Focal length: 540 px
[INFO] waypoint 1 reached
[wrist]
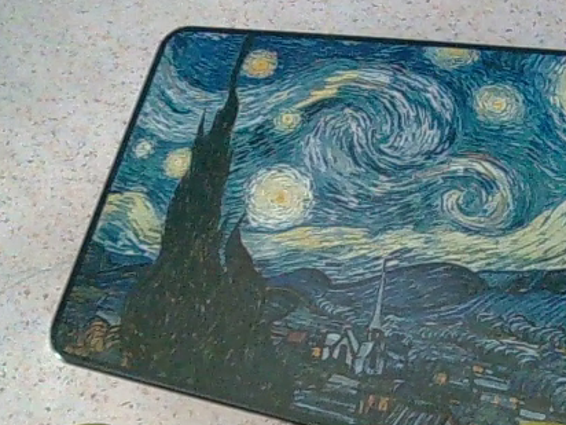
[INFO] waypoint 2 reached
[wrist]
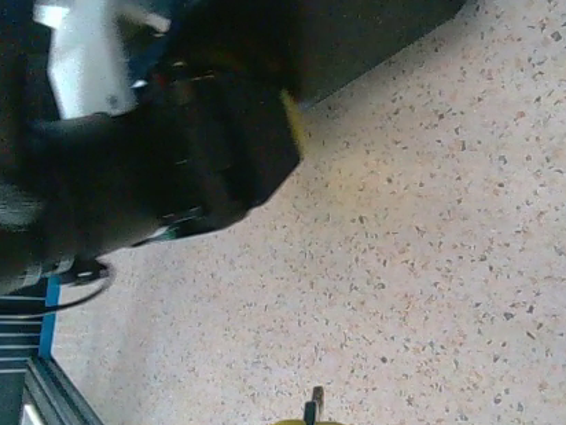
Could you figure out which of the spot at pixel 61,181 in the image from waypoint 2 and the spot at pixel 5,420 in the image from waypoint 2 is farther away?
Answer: The spot at pixel 5,420 in the image from waypoint 2
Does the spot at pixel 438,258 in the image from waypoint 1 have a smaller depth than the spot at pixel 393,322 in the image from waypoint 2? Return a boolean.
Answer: True
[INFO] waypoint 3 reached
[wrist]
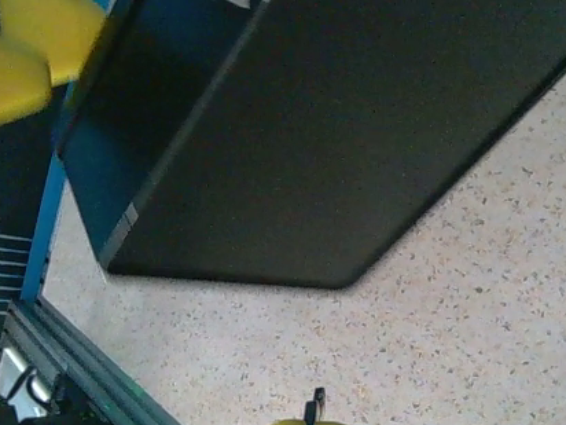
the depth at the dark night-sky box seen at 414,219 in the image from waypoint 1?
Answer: 219 mm
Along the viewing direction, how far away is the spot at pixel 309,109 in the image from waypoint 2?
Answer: 338 mm
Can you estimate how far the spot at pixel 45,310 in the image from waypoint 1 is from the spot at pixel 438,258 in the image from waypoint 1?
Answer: 252 mm
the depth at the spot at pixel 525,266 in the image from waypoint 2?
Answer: 210 mm
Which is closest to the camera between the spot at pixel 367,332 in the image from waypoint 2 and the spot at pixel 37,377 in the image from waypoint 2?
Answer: The spot at pixel 367,332 in the image from waypoint 2
